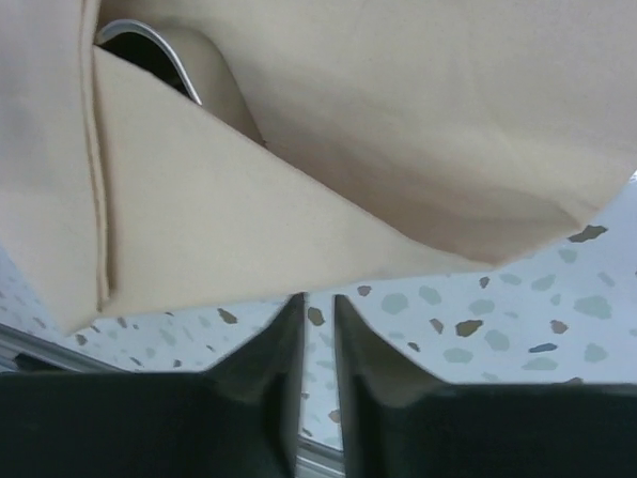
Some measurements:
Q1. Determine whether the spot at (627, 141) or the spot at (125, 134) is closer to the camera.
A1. spot at (627, 141)

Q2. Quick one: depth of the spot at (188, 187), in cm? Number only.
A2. 23.4

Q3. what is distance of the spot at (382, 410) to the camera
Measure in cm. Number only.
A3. 4.3

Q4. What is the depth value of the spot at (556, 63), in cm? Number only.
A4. 18.1

